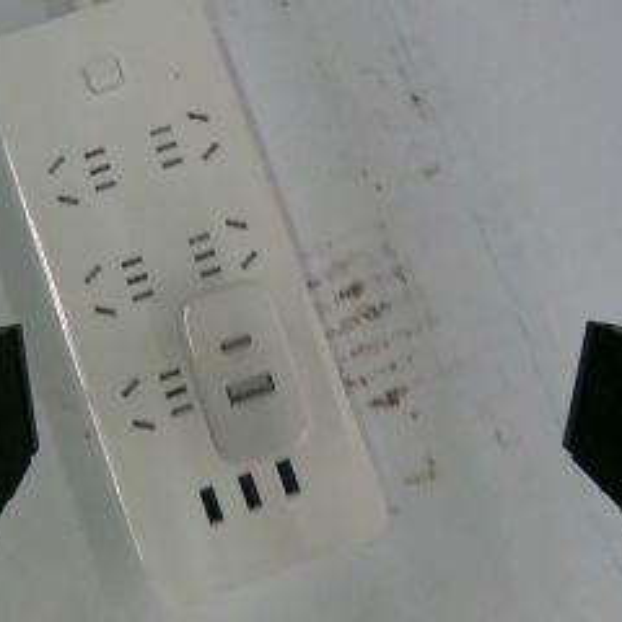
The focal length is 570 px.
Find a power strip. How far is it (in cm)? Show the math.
Pixel: (247, 485)
Edges: (66, 330), (291, 251)
Apparent size = √((291 − 66)² + (330 − 251)²) = 238 px
True size ≈ 8.4 cm
Distance from the camera = focal length × true size / apparent size = 570 × 8.4 / 238 = 20.1 cm
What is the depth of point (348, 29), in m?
0.238
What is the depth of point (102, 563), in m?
0.218
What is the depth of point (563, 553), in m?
0.221
